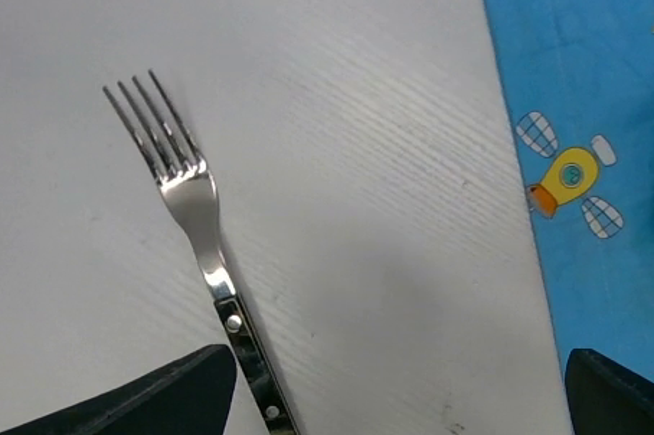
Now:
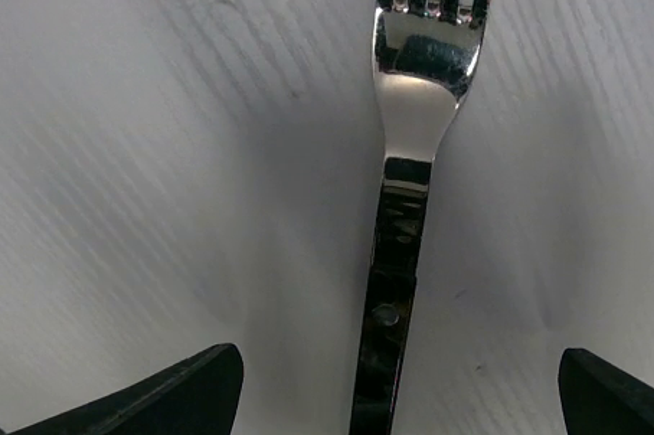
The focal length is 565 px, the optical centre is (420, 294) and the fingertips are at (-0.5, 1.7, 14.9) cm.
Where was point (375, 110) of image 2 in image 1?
[185, 245]
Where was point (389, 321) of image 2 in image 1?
[238, 326]
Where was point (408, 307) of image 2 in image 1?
[243, 313]
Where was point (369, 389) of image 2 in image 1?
[250, 371]
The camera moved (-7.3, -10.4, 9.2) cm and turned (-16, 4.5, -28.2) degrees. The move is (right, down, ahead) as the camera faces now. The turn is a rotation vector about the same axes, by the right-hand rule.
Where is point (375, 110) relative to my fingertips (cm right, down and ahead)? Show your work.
Same point in image 1: (185, 245)
Lens distortion: small
Corrected for the turn = (185, 245) rotated by (16, -4.5, 28.2) degrees = (207, -57)
Parallax in x = 207 - 375 = -168 px
Pixels from centre = 207 - 420 = -213 px
Depth = (focal length × move right - pixels from centre × move ahead) / parallax = (565 × (-7.3) - (-213) × 9.2) / (-168) = (-4124.5 - (-1959.6)) / (-168) = -2164.9 / (-168) = 12.9 cm
Right of the camera = (x - centre x) × depth / focal length = (375 - 420) × 12.9 / 565 = -1.0 cm
Down from the camera = (y - centre y) × depth / focal length = (110 - 294) × 12.9 / 565 = -4.2 cm
Offset = (right, down, depth) - fingertips = (-1.0, -4.2, 12.9) - (-0.5, 1.7, 14.9) = (-0.5, -5.9, -2.0) cm
Between the fingers? no
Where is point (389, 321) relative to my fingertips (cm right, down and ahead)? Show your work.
Same point in image 1: (238, 326)
Lens distortion: small
Corrected for the turn = (238, 326) rotated by (16, -4.5, 28.2) degrees = (226, 61)
Parallax in y = 61 - 321 = -260 px
Pixels from centre = 61 - 294 = -233 px
Depth = (focal length × move down - pixels from centre × move ahead) / parallax = (565 × (-10.4) - (-233) × 9.2) / (-260) = (-5876 - (-2143.6)) / (-260) = -3732.4 / (-260) = 14.4 cm
Right of the camera = (x - centre x) × depth / focal length = (389 - 420) × 14.4 / 565 = -0.8 cm
Down from the camera = (y - centre y) × depth / focal length = (321 - 294) × 14.4 / 565 = 0.7 cm
Offset = (right, down, depth) - fingertips = (-0.8, 0.7, 14.4) - (-0.5, 1.7, 14.9) = (-0.3, -1.0, -0.5) cm
Between the fingers? maybe
